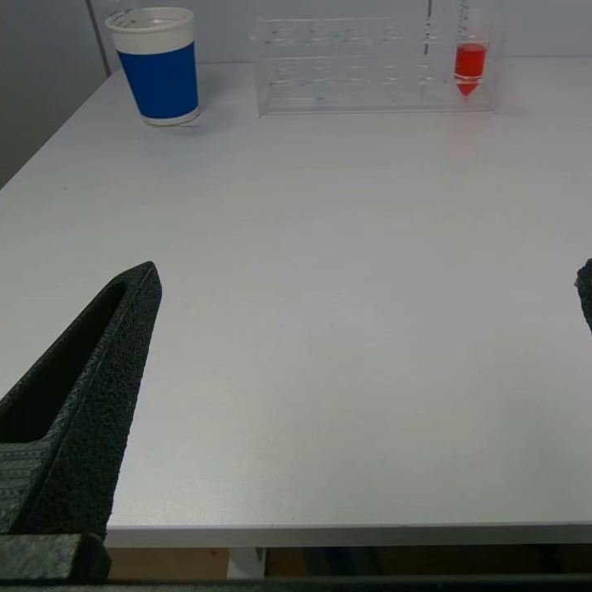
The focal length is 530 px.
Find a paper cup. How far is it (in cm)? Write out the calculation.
Location: (153, 35)
Edge pixels: (124, 69), (195, 64)
Apparent size = √((195 − 124)² + (69 − 64)²) = 71 px
Actual size ≈ 6.5 cm
Depth = focal length × actual size ÷ apparent size = 530 × 6.5 ÷ 71 = 48.5 cm
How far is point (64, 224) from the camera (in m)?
0.394
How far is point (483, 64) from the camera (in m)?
0.504
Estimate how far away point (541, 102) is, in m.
0.542
